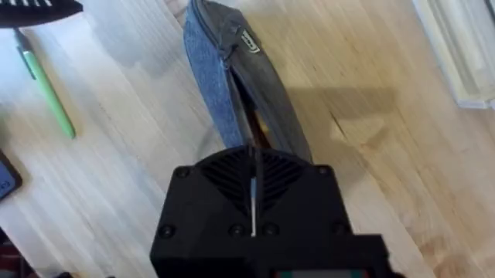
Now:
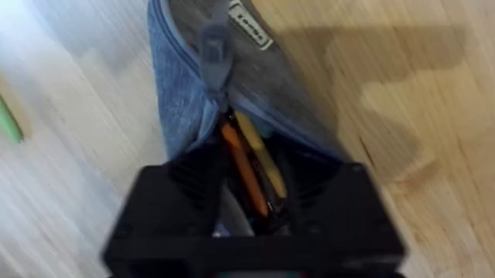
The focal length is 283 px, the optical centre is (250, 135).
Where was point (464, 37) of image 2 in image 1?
[389, 42]
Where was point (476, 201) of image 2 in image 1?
[417, 154]
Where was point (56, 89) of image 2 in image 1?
[105, 95]
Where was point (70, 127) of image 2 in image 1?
[115, 123]
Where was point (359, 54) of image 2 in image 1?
[325, 57]
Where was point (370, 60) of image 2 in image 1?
[332, 60]
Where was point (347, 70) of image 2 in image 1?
[318, 68]
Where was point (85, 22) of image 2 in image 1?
[132, 45]
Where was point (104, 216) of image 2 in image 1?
[138, 196]
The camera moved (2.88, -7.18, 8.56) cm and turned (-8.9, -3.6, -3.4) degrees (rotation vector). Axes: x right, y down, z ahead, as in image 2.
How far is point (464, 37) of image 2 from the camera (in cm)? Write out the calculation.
Same point in image 1: (389, 42)
Lens distortion: small
Without the rotation = (389, 42) rotated by (8.9, 3.6, 3.4) degrees = (429, -4)
Parallax in y = -4 - 37 = -41 px
Pixels from centre = -4 - 135 = -139 px
Depth = (focal length * move down - pixels from centre * move ahead) / parallax = (283 * (-7.18) - (-139) * 8.56) / (-41) = (-2031.94 - (-1189.84)) / (-41) = -842.1 / (-41) = 20.5 cm
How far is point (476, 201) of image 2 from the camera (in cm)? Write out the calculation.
Same point in image 1: (417, 154)
Lens distortion: small
Without the rotation = (417, 154) rotated by (8.9, 3.6, 3.4) degrees = (442, 121)
Parallax in y = 121 - 201 = -80 px
Pixels from centre = 121 - 135 = -14 px
Depth = (focal length * move down - pixels from centre * move ahead) / parallax = (283 * (-7.18) - (-14) * 8.56) / (-80) = (-2031.94 - (-119.84)) / (-80) = -1912.1 / (-80) = 23.9 cm
